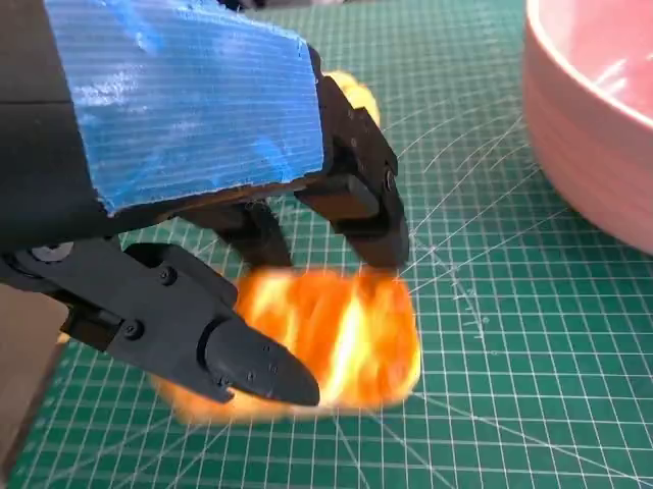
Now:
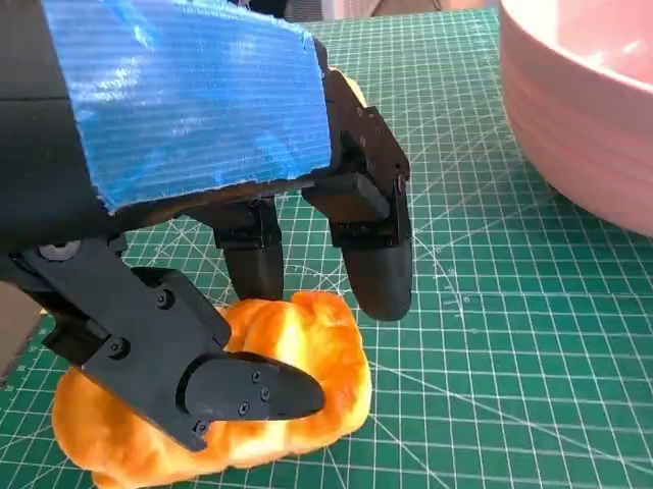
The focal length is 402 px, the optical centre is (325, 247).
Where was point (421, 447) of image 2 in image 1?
[451, 471]
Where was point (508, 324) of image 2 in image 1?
[527, 345]
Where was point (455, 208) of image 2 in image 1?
[472, 223]
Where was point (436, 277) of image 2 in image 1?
[456, 298]
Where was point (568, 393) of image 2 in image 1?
[585, 413]
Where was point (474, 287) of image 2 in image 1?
[494, 308]
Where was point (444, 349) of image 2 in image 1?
[467, 373]
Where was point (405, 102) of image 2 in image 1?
[413, 102]
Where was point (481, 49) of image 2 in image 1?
[489, 40]
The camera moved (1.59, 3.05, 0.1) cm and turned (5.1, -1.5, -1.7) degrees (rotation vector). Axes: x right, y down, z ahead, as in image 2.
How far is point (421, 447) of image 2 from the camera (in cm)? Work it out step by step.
Same point in image 1: (451, 471)
Lens distortion: small
Corrected for the turn = (451, 471) rotated by (-5.1, 1.5, 1.7) degrees = (463, 527)
Parallax in y = 527 - 447 = 80 px
Pixels from centre = 527 - 247 = 280 px
Depth = (focal length * move down - pixels from centre * move ahead) / parallax = (402 * 3.05 - 280 * 0.1) / 80 = (1226.1 - 28) / 80 = 1198.1 / 80 = 15.0 cm
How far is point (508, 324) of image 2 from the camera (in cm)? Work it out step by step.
Same point in image 1: (527, 345)
Lens distortion: small
Corrected for the turn = (527, 345) rotated by (-5.1, 1.5, 1.7) degrees = (542, 392)
Parallax in y = 392 - 324 = 68 px
Pixels from centre = 392 - 247 = 145 px
Depth = (focal length * move down - pixels from centre * move ahead) / parallax = (402 * 3.05 - 145 * 0.1) / 68 = (1226.1 - 14.5) / 68 = 1211.6 / 68 = 17.8 cm
